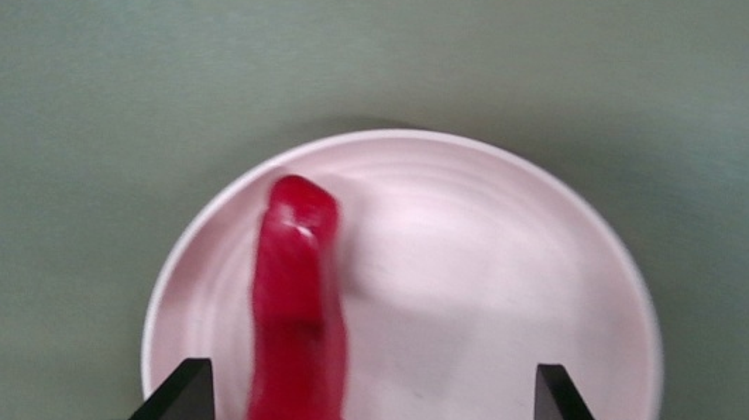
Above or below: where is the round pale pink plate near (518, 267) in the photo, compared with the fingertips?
Above.

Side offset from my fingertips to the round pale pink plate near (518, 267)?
5.5 centimeters to the right.

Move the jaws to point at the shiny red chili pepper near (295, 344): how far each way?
2.9 centimeters to the left, then 0.5 centimeters up.

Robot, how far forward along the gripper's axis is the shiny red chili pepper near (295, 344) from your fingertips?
2.6 centimeters.

